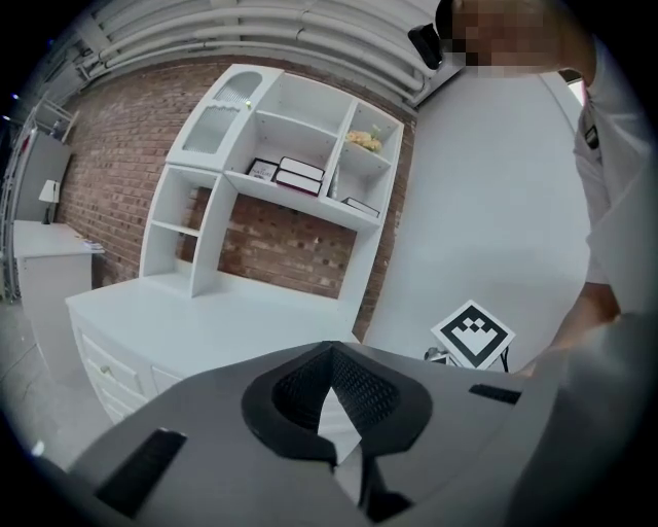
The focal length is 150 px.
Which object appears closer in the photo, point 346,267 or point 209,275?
point 209,275

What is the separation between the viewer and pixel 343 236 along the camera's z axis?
93.8 cm

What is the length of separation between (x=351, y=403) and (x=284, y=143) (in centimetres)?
97.0

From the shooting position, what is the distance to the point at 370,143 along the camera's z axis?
58.9 cm

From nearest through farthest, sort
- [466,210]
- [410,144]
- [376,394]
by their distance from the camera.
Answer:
[376,394], [466,210], [410,144]

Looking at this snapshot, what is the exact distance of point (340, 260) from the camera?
950mm

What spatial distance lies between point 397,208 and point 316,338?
3.240 feet

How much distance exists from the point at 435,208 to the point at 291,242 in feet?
2.79

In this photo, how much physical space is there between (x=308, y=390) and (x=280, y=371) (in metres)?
0.03

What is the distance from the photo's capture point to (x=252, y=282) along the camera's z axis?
2.464 ft

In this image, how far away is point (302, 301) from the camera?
0.83 meters

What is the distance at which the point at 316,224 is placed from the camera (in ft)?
2.91

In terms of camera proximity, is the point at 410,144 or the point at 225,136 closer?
the point at 225,136

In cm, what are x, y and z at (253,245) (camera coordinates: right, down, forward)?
(-42.0, -11.0, 80.8)

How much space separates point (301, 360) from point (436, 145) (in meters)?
1.36

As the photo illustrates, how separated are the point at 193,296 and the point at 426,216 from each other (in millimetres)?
1239

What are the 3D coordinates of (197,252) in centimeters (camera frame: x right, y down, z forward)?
(-48.8, -4.7, 47.7)

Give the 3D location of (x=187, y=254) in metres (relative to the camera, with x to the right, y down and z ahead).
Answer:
(-0.774, -0.058, 0.676)

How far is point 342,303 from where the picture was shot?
0.83 meters

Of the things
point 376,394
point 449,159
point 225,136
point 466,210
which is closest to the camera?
point 376,394

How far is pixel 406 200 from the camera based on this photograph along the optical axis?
1.01 metres

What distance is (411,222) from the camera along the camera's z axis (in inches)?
36.33

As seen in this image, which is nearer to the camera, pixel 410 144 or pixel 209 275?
pixel 209 275
